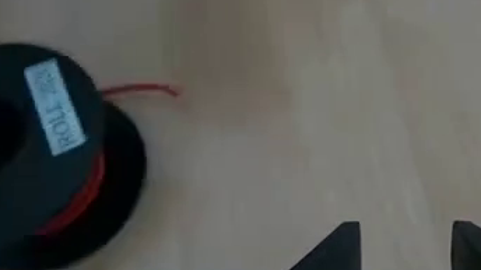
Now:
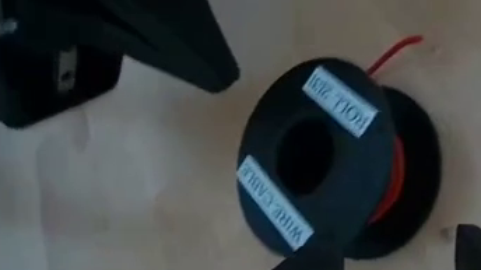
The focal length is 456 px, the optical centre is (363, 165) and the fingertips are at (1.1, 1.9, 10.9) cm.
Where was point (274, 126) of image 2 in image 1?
out of view
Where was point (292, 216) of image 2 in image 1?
out of view
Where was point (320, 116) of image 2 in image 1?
[24, 109]
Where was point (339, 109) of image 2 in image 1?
[50, 116]
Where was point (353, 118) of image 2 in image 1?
[59, 132]
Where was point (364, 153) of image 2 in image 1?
[50, 172]
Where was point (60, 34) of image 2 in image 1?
out of view
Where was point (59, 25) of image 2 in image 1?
out of view
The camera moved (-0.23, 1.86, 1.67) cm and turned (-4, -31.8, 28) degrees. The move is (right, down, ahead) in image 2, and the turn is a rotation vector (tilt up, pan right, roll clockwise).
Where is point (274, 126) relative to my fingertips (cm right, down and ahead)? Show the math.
Match in image 1: out of view, so can't triangulate
Estimated depth: about 15.9 cm
Right of the camera = (x - centre x) * depth / focal length = (274 - 363) * 15.9 / 456 = -3.1 cm
Down from the camera = (y - centre y) * depth / focal length = (126 - 165) * 15.9 / 456 = -1.4 cm
From the fingertips = (right, down, depth) - fingertips = (-3.1, -1.4, 15.9) - (1.1, 1.9, 10.9) = (-4.2, -3.3, 5.0) cm
Would the fingertips close on that exact spot? no
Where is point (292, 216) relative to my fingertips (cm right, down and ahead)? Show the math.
Match in image 1: out of view, so can't triangulate
Estimated depth: about 14.7 cm
Right of the camera = (x - centre x) * depth / focal length = (292 - 363) * 14.7 / 456 = -2.3 cm
Down from the camera = (y - centre y) * depth / focal length = (216 - 165) * 14.7 / 456 = 1.6 cm
From the fingertips = (right, down, depth) - fingertips = (-2.3, 1.6, 14.7) - (1.1, 1.9, 10.9) = (-3.4, -0.3, 3.8) cm
Would the fingertips close on that exact spot? no
